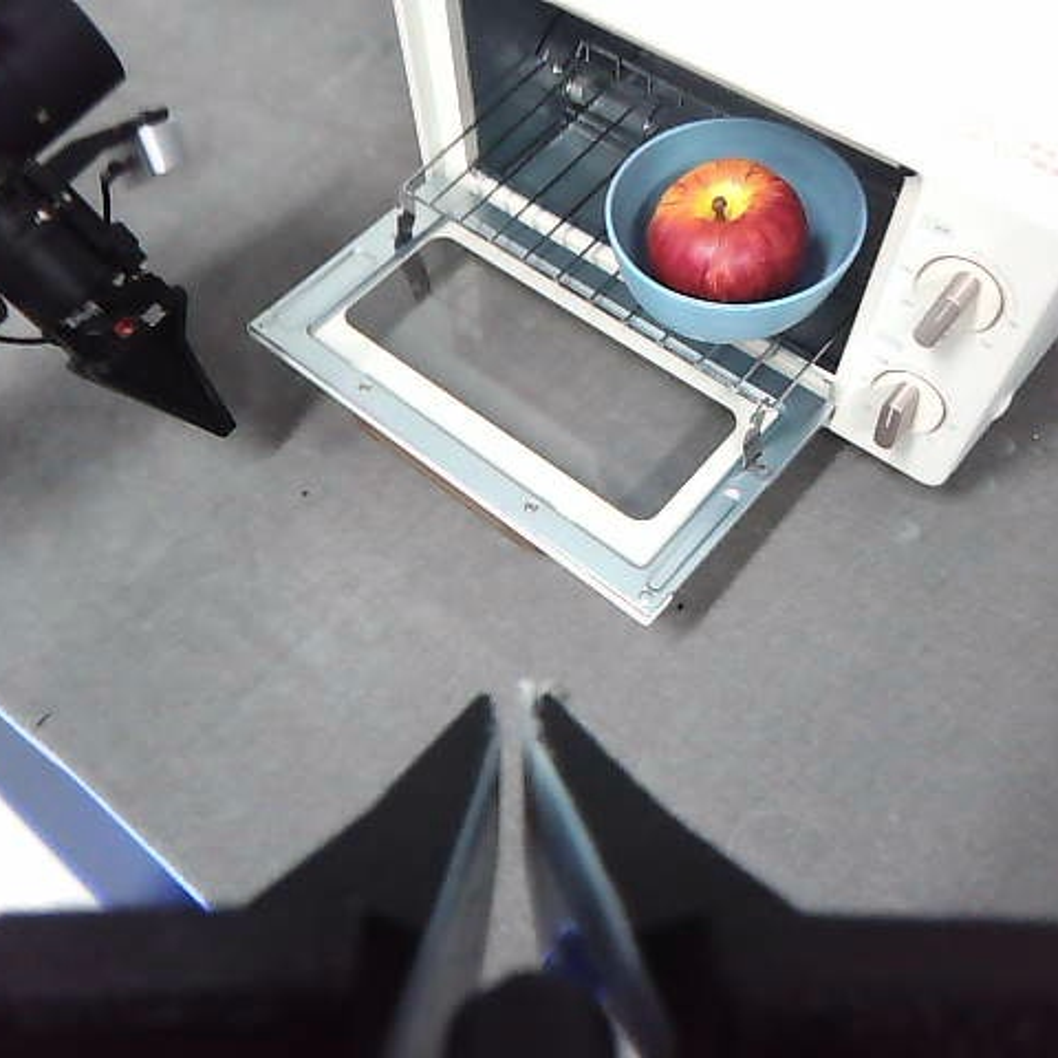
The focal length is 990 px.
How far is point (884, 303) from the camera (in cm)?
44.5
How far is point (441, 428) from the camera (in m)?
0.542
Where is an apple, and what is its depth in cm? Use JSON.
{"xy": [726, 232], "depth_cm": 44.8}
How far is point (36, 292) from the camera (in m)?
0.456
